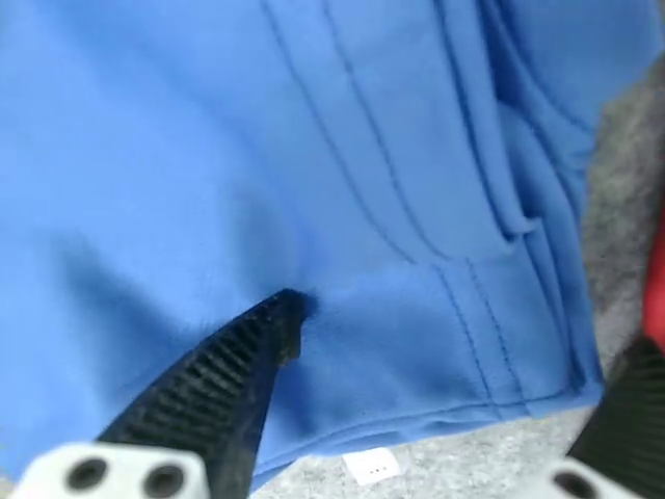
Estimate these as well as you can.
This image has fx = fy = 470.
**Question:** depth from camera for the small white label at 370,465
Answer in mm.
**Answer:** 170

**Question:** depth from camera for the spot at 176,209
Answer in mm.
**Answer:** 123

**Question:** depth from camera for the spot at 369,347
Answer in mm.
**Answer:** 132

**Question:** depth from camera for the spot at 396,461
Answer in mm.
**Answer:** 169

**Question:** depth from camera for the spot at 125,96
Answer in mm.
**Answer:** 111

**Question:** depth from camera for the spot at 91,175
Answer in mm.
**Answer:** 121

